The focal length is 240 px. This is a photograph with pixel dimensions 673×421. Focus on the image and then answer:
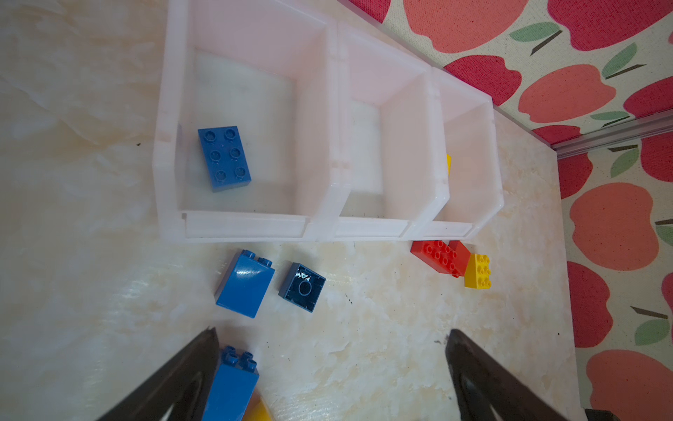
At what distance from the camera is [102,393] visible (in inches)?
6.34

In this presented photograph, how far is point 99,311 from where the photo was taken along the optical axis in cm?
16.6

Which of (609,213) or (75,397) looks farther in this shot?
(609,213)

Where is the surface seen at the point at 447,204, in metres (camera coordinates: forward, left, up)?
(0.352, -0.172, 0.003)

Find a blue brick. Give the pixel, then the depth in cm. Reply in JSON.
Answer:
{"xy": [233, 382], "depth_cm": 17.1}

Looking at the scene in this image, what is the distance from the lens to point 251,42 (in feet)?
0.694

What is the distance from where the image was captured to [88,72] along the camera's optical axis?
0.181 meters

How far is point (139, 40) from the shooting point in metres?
0.200

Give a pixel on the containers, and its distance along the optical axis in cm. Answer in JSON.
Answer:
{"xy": [248, 226], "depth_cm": 18.4}

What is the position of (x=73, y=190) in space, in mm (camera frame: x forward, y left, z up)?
(168, 185, 11)

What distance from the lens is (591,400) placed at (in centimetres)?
50.7

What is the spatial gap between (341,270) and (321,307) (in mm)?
41

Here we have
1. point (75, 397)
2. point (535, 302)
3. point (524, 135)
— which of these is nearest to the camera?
point (75, 397)

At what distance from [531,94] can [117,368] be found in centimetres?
72.0

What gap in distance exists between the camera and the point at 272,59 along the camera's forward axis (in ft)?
0.758

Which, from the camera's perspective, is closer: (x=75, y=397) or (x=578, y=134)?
(x=75, y=397)

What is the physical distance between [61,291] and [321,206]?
0.186 meters

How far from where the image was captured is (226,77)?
0.746ft

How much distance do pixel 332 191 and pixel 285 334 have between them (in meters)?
0.138
